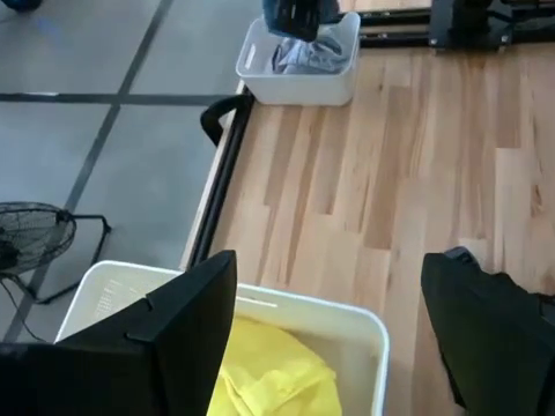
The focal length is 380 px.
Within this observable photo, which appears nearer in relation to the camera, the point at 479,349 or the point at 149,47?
the point at 479,349

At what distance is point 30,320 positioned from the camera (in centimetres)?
168.5

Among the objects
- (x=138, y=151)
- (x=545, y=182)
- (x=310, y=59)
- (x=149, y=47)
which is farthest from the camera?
(x=149, y=47)

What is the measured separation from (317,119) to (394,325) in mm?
361

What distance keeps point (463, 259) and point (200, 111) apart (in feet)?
5.639

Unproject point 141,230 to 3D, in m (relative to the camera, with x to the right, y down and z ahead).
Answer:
(-0.614, 0.103, 1.734)

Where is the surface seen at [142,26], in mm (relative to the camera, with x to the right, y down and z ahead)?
(-855, -1162, 2434)

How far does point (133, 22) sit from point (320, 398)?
8.828 ft

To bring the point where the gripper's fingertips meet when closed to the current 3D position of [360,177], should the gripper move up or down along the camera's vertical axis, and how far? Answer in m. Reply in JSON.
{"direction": "up", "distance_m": 0.068}

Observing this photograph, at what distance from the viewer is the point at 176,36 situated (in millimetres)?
2288

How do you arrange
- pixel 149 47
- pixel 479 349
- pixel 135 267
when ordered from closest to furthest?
pixel 479 349 → pixel 135 267 → pixel 149 47

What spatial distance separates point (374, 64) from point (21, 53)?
2905mm

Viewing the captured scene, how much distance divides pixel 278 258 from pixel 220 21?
2.073 meters

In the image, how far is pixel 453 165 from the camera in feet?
1.776

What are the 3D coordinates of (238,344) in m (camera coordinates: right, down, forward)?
(-0.042, 0.150, 0.412)

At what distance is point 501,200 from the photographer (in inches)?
19.74

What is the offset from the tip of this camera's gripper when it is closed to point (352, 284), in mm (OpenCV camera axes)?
(88, 87, 406)

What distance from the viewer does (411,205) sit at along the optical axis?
537mm

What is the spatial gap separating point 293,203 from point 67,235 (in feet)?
4.460

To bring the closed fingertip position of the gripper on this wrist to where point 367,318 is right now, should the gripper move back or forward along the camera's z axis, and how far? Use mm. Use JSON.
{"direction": "forward", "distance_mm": 180}

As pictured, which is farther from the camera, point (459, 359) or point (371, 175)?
point (371, 175)

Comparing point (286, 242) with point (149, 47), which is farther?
point (149, 47)

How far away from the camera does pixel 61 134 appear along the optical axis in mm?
2198

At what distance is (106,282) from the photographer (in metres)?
0.391

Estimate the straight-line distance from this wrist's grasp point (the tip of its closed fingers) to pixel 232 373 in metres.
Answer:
0.307

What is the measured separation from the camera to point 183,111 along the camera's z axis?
199.4cm

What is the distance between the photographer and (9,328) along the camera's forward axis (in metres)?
1.705
